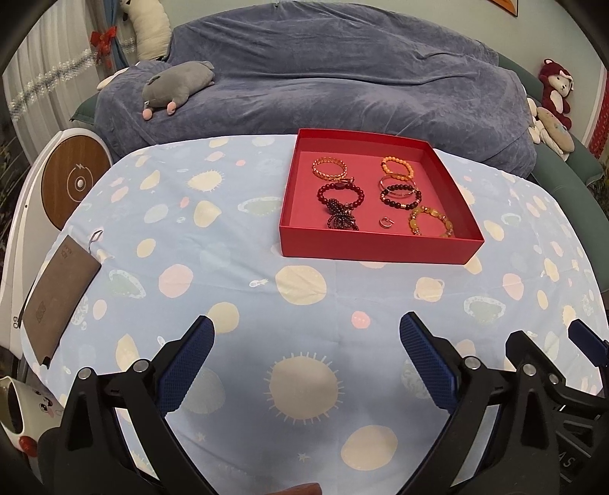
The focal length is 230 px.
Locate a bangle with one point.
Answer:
(400, 193)

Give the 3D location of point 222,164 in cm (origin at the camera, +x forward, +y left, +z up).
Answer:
(39.3, 15.2, 15.3)

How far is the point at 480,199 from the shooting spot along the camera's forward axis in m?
0.343

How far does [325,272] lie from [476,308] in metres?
0.192

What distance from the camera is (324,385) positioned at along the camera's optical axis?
0.599 ft

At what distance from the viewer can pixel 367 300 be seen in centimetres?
23.4

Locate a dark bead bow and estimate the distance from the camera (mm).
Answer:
(341, 220), 293 mm

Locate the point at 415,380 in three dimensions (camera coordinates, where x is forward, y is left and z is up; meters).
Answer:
(0.179, -0.105, -0.127)

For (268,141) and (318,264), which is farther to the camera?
(268,141)

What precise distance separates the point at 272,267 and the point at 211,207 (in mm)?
132

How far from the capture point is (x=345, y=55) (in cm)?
87.7

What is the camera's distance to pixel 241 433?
15.2 cm

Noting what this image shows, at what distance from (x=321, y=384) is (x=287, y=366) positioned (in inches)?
1.39

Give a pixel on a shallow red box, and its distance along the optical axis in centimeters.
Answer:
(375, 249), 24.5 centimeters

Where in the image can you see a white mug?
(23,415)

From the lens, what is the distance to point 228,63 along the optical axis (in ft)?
3.180

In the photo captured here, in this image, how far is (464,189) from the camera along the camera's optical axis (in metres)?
0.358

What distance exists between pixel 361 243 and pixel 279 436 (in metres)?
0.204

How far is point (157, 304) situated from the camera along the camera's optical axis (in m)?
0.225

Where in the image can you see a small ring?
[385, 222]

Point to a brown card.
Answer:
(59,301)

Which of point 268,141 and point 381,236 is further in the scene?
point 268,141

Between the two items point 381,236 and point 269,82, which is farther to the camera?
point 269,82
